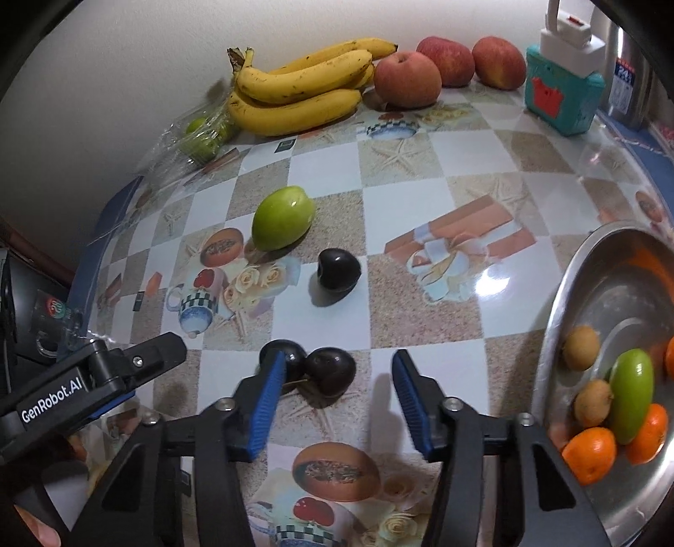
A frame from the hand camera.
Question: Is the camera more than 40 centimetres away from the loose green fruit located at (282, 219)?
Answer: no

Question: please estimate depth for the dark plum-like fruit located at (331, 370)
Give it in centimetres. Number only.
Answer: 12.9

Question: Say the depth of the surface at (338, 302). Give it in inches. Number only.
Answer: 6.4

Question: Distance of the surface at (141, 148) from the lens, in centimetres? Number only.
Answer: 37.4

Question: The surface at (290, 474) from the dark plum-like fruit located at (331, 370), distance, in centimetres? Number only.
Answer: 7.8

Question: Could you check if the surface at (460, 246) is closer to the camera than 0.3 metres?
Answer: yes

